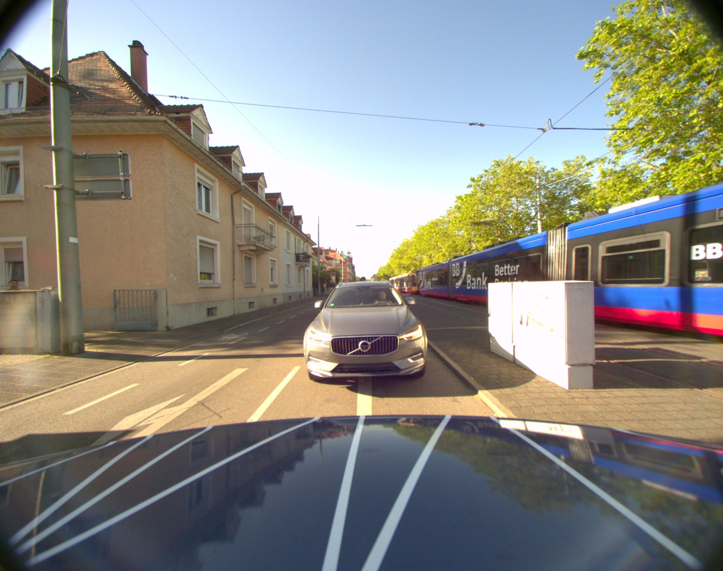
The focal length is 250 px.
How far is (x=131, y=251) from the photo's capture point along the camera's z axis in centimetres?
922

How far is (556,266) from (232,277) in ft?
48.5

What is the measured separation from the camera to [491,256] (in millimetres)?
13372

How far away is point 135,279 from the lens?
9.25 metres

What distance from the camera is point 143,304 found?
9036 millimetres

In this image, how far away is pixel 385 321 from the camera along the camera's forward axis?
417 centimetres

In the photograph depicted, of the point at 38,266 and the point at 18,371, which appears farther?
the point at 38,266

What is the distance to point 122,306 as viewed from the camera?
30.3 ft

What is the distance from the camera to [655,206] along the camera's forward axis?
20.7 feet

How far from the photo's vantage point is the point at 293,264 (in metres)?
25.9

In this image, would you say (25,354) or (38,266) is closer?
(25,354)

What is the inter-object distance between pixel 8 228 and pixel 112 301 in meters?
4.95

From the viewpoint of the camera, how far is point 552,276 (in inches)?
347

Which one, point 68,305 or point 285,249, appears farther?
point 285,249

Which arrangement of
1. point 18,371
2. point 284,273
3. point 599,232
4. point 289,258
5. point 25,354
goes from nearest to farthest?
1. point 18,371
2. point 25,354
3. point 599,232
4. point 284,273
5. point 289,258

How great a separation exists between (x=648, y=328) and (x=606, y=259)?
200cm

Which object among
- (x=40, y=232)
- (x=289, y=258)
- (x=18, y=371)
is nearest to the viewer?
(x=18, y=371)

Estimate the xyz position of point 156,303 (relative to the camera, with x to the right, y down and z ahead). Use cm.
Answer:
(-731, 53, 899)

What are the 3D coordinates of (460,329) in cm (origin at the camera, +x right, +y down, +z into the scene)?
(319, 137, 834)

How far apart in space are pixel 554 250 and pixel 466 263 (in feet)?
26.3

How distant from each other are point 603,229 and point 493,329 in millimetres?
5296

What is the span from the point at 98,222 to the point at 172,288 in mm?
3386

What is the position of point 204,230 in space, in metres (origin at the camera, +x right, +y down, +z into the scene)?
(-7.22, -2.62, 11.60)
